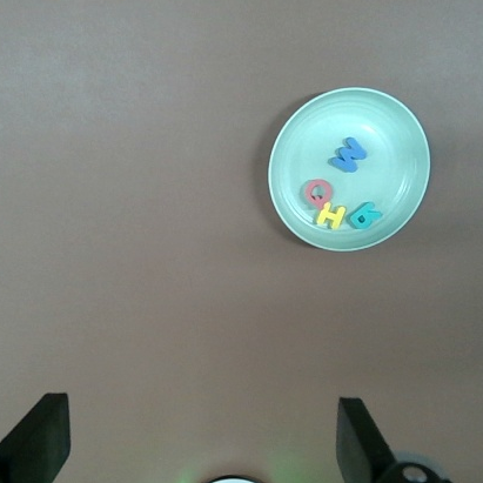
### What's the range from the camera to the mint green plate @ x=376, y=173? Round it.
Close to 58 centimetres.

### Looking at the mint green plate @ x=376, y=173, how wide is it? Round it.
20 centimetres, roughly.

